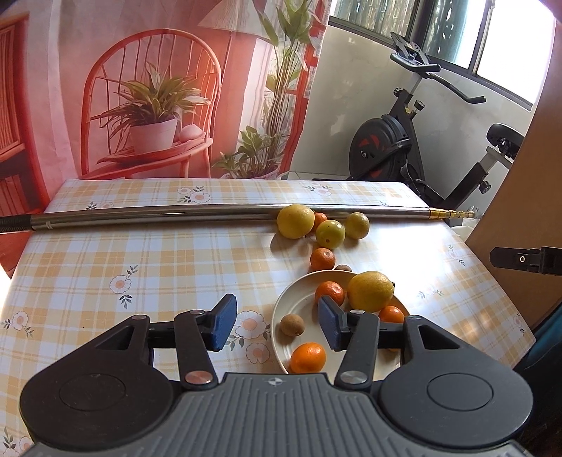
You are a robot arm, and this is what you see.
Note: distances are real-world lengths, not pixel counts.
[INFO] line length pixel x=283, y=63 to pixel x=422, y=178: 79 cm
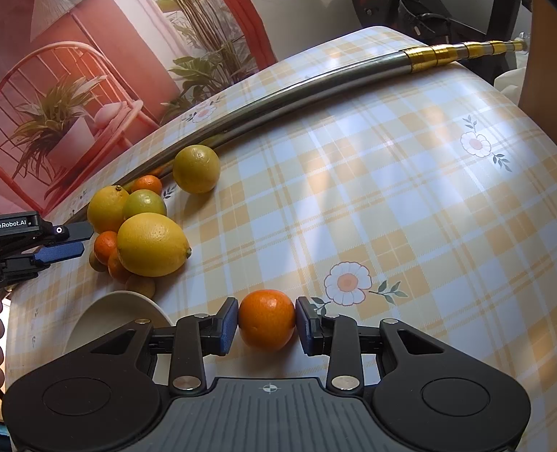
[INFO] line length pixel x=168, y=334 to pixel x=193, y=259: 14 cm
